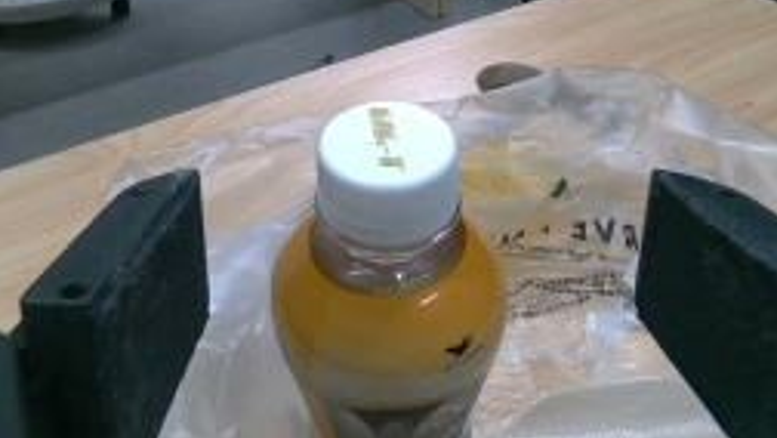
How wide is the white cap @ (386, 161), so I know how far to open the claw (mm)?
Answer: 28 millimetres, roughly.
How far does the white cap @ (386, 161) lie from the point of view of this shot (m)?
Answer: The depth is 0.134 metres.
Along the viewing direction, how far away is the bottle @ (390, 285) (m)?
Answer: Roughly 0.144 metres.
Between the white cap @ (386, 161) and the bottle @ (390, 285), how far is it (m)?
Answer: I get 0.028 metres.
